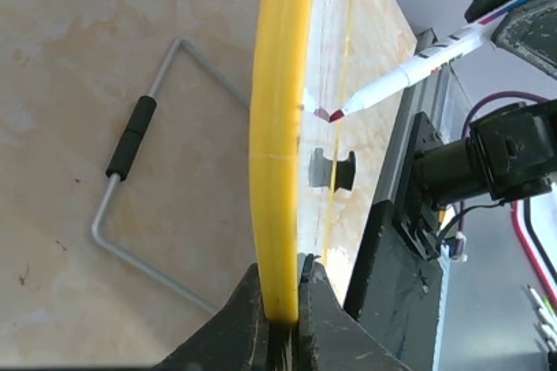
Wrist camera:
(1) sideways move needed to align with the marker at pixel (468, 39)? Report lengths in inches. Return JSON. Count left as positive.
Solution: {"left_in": -2.8}
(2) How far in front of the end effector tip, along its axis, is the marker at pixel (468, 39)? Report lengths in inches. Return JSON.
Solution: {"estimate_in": 4.2}
